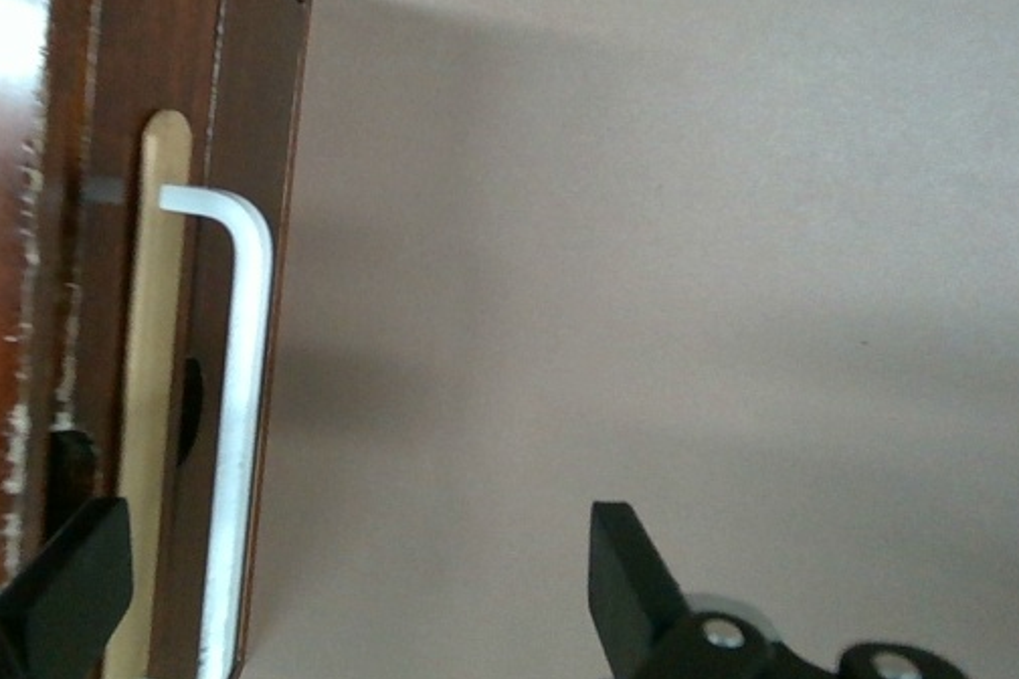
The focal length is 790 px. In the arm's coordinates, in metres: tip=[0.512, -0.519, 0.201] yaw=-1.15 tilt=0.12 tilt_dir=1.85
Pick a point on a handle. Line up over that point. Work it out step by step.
Handle: at (237, 423)
Going straight down, the gripper lands at: (440, 347)
Error right in the image: about -0.046 m
Error up in the image: about 0.008 m (as if seen from straight overhead; perspective puts the point's pixel below the landing spot)
Image right, in the arm's axes = (cos(yaw), sin(yaw)) = (cos(-1.15), sin(-1.15)) = (0.408, -0.913)
Image up, in the arm's axes = (-sin(yaw), cos(yaw)) = (0.913, 0.408)
Move = error right * image right + error up * image up = -0.046 * (0.408, -0.913) + 0.008 * (0.913, 0.408) = (-0.011, 0.045) m
New position = tip + move = (0.512, -0.519) + (-0.011, 0.045) = (0.501, -0.474) m
Distance to move = sqrt((-0.011)^2 + 0.045^2) = 0.046 m
Lined up already (within 0.02 m)? 0.046 >= 0.02, so no
